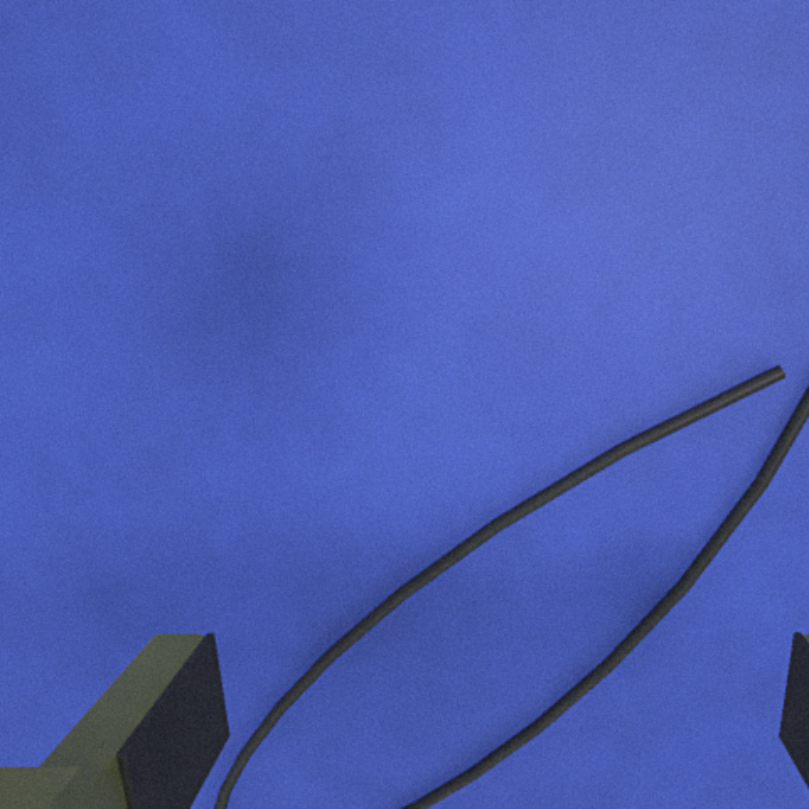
From what the wrist cam shows, up or down to be dead-on the surface at <172, 42>? Reply in plain English.
Answer:
The gripper should go up.
To center the gripper on the surface at <172, 42>, go left or right? Reply in plain English.
Answer:
From what I can see, left.
how far in front of the tool tip is the surface at <172, 42>, along the approach
(in centimetres) Round it. Reply in plain English.
Answer:
5cm from the fingertips.
